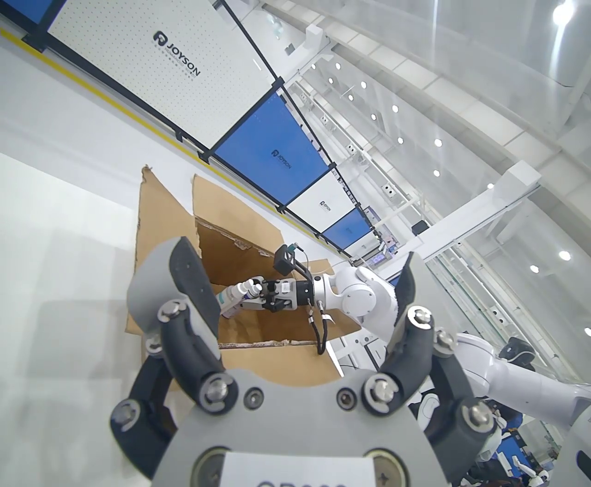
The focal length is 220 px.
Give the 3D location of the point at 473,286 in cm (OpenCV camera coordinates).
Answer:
(536.4, 134.2, 668.5)

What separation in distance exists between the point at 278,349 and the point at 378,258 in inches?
260.31

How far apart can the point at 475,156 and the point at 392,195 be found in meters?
2.27

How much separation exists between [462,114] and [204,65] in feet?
19.09

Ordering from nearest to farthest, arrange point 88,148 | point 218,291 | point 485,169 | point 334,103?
point 218,291 → point 88,148 → point 485,169 → point 334,103

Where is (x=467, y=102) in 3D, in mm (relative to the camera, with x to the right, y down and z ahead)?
(3921, -3369, 4937)

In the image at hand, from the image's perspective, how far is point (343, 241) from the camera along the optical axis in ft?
18.24

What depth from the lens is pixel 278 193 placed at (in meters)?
3.39

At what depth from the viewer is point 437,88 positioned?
5217 millimetres

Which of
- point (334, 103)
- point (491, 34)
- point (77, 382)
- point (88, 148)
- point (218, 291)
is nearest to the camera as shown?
point (77, 382)

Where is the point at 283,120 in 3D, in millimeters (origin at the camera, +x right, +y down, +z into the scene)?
(-198, -1401, 2463)

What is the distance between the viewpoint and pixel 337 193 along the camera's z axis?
390.7 centimetres

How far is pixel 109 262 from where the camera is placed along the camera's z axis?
0.37 m

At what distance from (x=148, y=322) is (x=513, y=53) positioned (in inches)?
247.01

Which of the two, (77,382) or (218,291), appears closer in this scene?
(77,382)

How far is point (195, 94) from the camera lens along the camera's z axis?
6.266ft

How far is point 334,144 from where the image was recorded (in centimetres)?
715.0

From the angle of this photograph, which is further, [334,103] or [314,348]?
[334,103]

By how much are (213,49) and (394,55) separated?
627.6 cm

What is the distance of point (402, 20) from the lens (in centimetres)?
480.2

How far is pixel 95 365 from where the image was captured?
0.916ft

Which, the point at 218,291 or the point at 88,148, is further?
the point at 88,148

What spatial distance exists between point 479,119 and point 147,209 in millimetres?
6862
